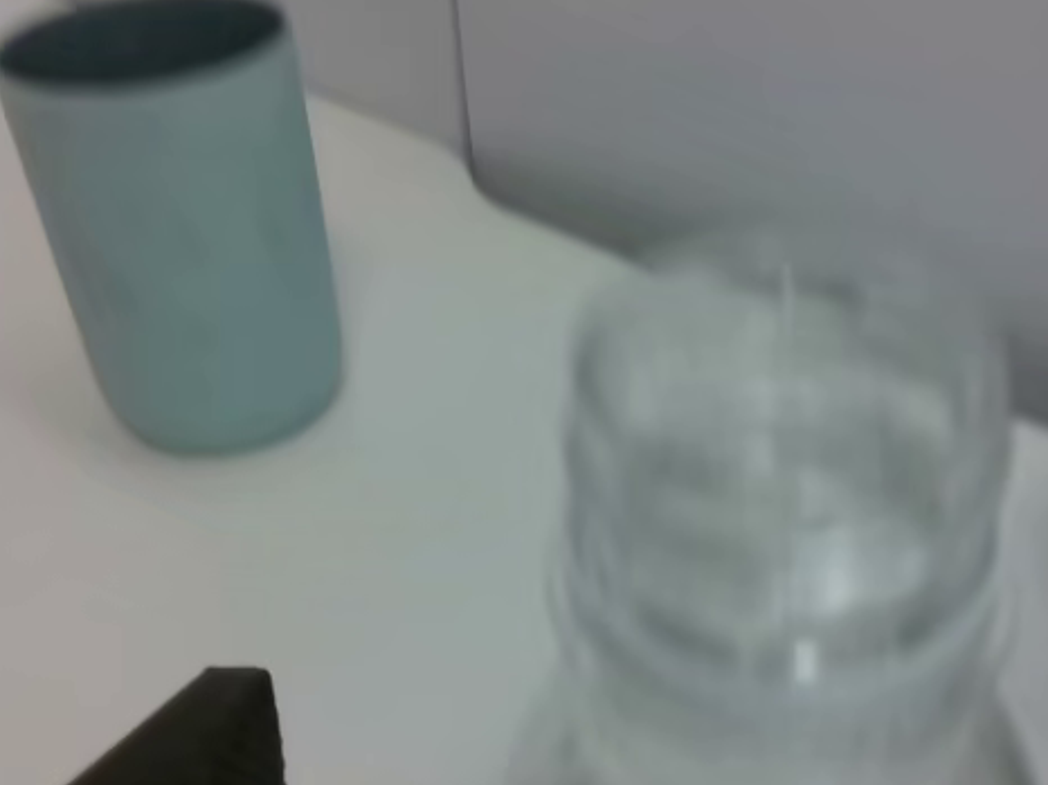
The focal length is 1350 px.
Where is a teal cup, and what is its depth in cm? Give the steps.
Pixel: (154, 111)
Edge pixels: (53, 249), (318, 196)
Span in the image = sqrt((318 - 53)^2 + (249 - 196)^2) = 270 px
True span: about 6.5 cm
Distance from the camera = focal length * true span / span in the image = 1350 * 6.5 / 270 = 32.5 cm
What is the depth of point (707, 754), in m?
0.285
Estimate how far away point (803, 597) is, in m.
0.321
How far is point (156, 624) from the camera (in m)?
0.320
